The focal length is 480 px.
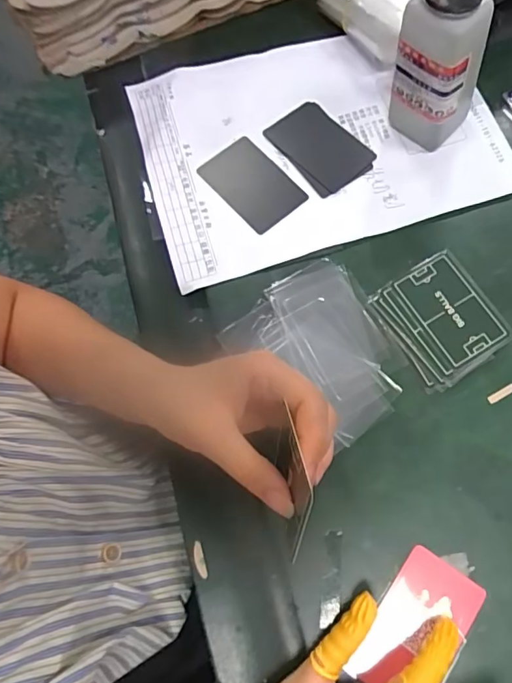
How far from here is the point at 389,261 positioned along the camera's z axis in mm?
360

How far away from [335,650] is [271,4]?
1.782ft

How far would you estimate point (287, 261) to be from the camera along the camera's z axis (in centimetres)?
38.1

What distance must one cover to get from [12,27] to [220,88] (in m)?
1.585

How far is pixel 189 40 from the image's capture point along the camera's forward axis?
0.488m

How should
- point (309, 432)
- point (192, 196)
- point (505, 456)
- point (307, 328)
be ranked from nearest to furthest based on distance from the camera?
point (309, 432), point (505, 456), point (307, 328), point (192, 196)

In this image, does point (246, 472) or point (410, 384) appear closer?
point (246, 472)

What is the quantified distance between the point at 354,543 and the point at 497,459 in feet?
0.375

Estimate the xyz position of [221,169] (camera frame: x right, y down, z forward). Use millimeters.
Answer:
(-19, -141, 427)

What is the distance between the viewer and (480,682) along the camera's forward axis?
0.260 m

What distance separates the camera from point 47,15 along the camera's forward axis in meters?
0.448

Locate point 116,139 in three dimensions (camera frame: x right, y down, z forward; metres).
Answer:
(-0.109, -0.173, 0.469)

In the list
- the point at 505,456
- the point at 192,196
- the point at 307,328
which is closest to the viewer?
the point at 505,456

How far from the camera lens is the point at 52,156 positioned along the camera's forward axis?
1490 mm

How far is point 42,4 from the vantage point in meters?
0.443

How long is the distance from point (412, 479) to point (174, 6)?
0.446 m

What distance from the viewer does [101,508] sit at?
1.149ft

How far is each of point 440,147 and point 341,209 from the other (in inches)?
4.03

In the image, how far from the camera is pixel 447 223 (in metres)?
0.367

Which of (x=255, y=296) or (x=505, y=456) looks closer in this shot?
(x=505, y=456)

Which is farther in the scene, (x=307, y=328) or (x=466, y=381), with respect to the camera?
(x=307, y=328)

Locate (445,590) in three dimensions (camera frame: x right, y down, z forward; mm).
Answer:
(124, 162, 279)

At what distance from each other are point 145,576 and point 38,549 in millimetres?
81
